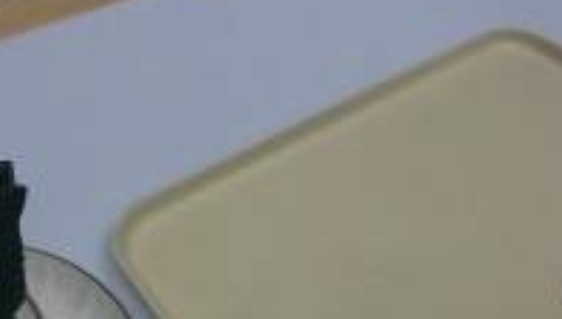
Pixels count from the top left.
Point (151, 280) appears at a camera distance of 314 millimetres.
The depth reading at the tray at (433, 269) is 336 millimetres.
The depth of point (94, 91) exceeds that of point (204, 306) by 120 millimetres.
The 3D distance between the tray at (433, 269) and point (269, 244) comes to 89 millimetres.
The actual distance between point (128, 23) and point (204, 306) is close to 276 millimetres.
